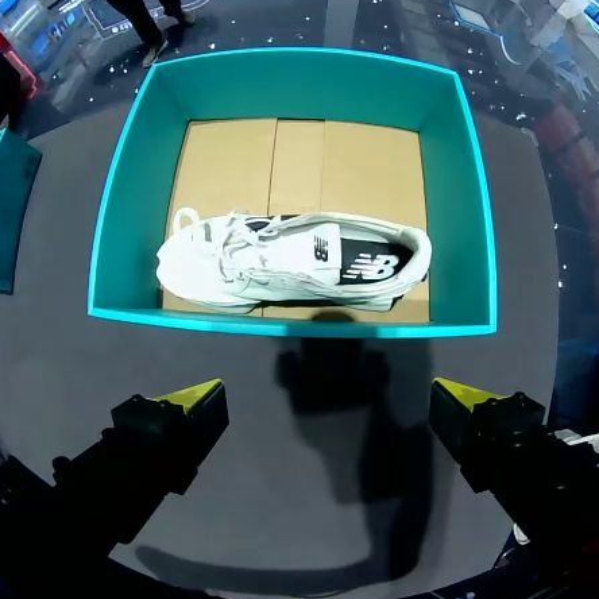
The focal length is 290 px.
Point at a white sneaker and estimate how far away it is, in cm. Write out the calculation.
Pixel: (234, 262)
Edge pixels: (292, 299), (295, 216)
Size in pixels = sqrt((295 - 292)**2 + (299 - 216)**2) = 83 px
Real size ~ 7.5 cm
Depth = focal length * real size / size in pixels = 290 * 7.5 / 83 = 26.2 cm
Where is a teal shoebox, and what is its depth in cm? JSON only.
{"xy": [258, 82], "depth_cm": 28.6}
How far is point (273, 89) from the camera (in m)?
0.301
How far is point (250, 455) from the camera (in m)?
0.320
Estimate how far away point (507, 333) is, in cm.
36.7
